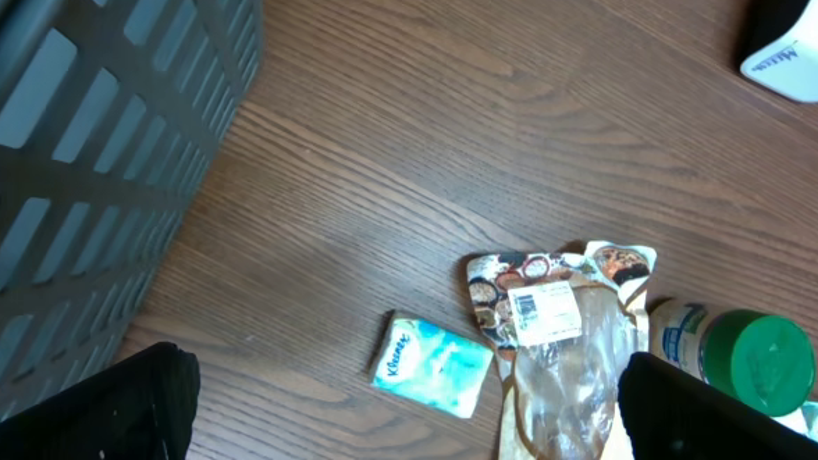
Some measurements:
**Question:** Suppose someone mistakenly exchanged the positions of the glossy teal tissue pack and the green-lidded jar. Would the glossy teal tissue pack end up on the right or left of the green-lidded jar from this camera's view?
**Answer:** right

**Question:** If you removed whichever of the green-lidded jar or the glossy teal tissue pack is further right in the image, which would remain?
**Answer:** the glossy teal tissue pack

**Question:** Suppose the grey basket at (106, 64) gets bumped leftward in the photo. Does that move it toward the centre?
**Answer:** no

